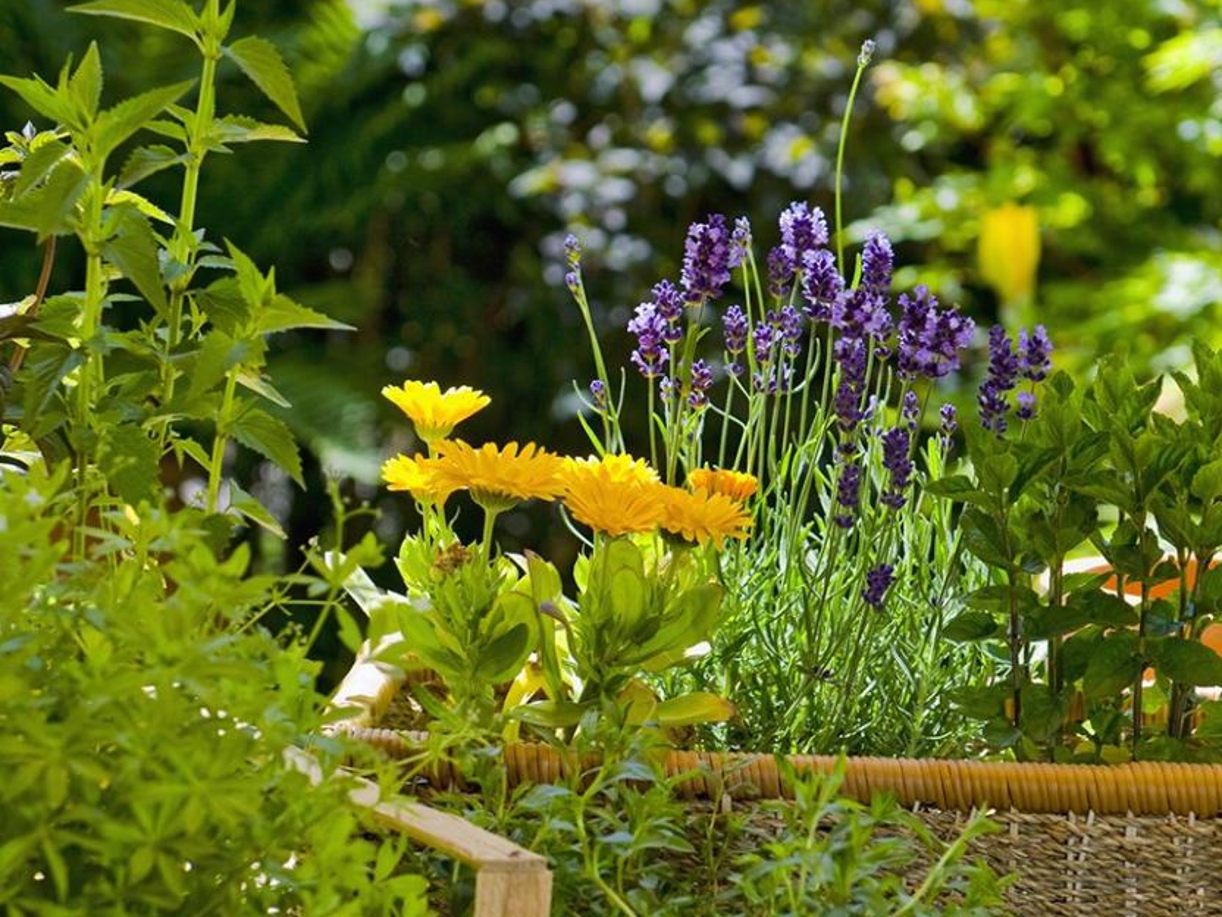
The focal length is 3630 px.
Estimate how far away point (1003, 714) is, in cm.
171.4
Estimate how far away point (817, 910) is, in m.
1.50
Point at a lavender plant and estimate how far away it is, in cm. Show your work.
Position in the image: (810, 470)
Edges: (867, 43), (873, 751)
Size in the image = sqrt((873 - 867)^2 + (751 - 43)^2) = 708 px
Physical size: about 34.9 cm
Distance from the camera = focal length * physical size / size in the image = 3630 * 34.9 / 708 = 178.9 cm
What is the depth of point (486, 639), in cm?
161.3
